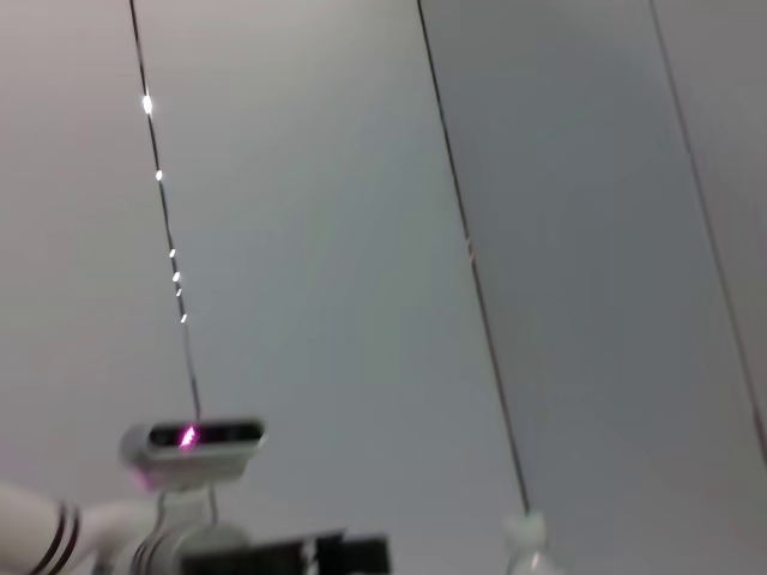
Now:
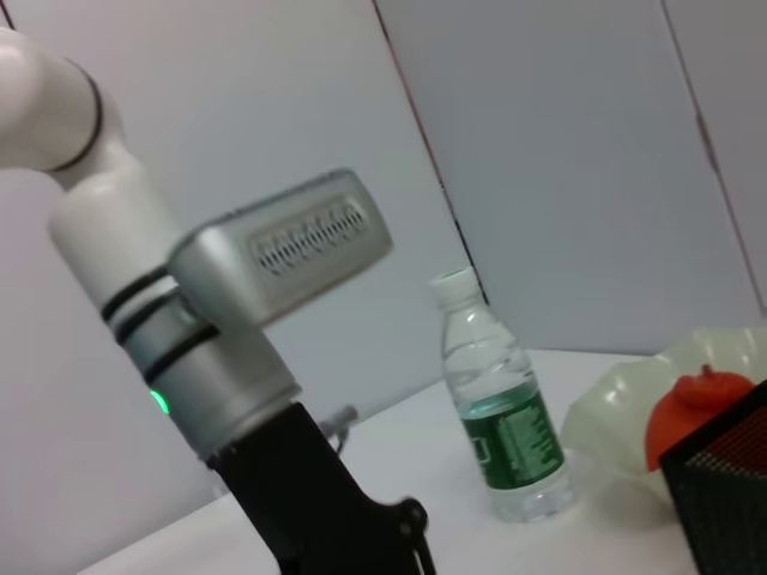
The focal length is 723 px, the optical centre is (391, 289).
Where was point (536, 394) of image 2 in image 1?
out of view
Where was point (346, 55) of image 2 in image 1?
[441, 268]
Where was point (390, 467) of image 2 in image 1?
out of view
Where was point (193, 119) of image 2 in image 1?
[300, 301]
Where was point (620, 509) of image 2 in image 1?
out of view
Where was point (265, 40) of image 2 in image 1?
[375, 245]
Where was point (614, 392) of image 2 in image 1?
out of view
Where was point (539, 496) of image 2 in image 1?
out of view
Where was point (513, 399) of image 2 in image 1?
out of view
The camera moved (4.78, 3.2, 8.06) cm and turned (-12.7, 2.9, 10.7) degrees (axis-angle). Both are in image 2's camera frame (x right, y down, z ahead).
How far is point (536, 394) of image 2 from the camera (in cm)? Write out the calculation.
In image 1: out of view, so can't triangulate
Depth by eye: about 49.8 cm
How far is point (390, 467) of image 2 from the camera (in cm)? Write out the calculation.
In image 1: out of view, so can't triangulate
Depth by eye: about 71.9 cm
